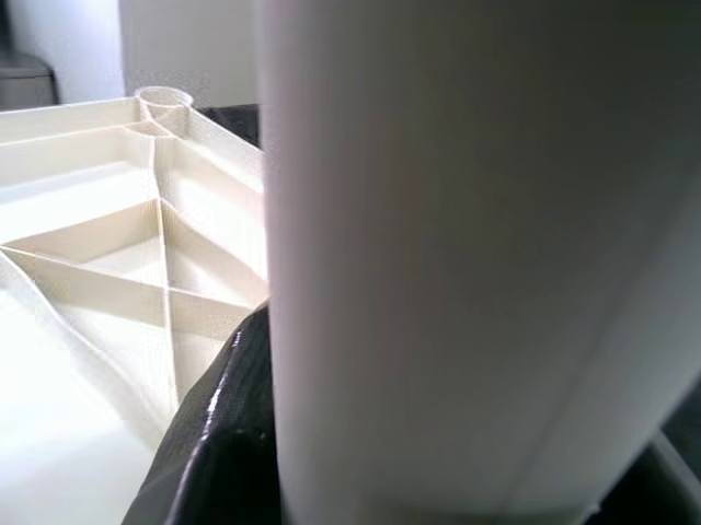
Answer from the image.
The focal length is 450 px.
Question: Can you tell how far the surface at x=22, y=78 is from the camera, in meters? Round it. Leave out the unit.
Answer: 0.81

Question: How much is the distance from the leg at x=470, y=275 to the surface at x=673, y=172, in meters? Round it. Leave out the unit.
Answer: 0.02

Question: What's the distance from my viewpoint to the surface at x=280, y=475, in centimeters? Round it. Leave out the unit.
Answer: 6

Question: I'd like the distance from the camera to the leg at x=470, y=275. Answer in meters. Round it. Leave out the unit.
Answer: 0.05

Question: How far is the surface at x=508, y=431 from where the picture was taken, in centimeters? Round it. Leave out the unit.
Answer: 6

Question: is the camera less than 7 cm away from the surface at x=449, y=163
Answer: yes

